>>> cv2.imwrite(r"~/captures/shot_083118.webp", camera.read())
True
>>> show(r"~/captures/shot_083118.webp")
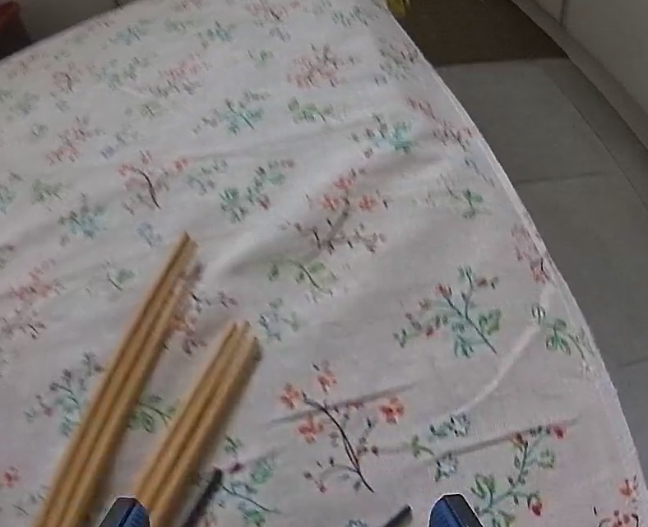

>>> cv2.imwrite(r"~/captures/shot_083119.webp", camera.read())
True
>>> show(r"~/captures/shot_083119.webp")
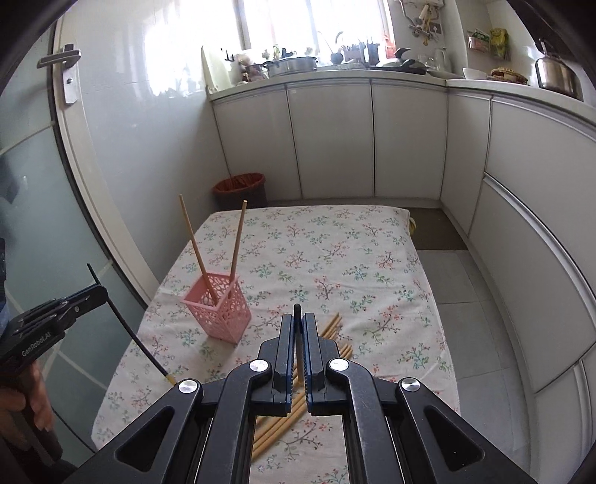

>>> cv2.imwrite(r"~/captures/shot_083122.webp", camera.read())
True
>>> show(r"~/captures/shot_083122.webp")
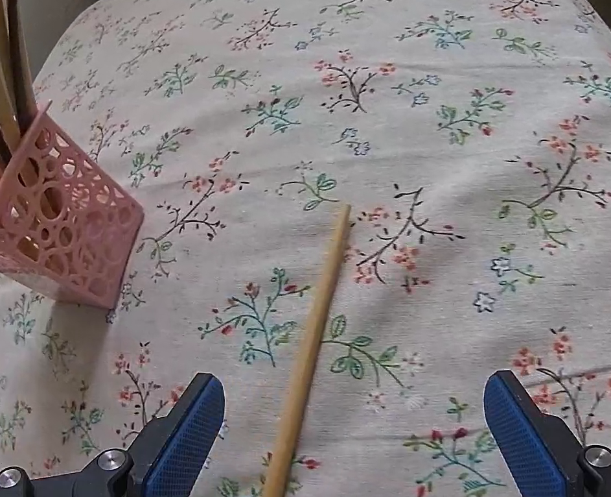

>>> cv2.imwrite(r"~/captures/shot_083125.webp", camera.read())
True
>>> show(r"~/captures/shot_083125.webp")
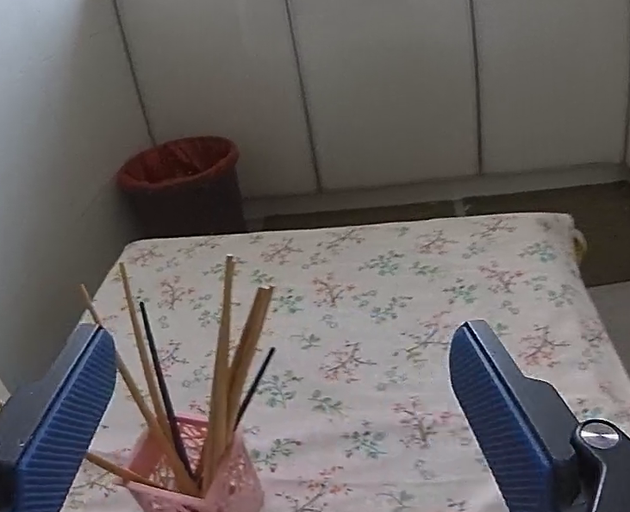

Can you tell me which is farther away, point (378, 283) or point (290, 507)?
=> point (378, 283)
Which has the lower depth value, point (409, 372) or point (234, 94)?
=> point (409, 372)
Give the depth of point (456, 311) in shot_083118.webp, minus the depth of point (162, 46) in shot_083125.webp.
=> -88 cm
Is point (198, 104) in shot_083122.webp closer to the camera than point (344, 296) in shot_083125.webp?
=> yes
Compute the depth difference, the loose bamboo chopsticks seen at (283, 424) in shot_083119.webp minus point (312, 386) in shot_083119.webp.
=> ~18 cm
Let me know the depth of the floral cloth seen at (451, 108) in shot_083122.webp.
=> ~20 cm
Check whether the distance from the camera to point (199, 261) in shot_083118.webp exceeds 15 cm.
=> yes
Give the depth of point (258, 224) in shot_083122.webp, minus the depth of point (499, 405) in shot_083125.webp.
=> 11 cm
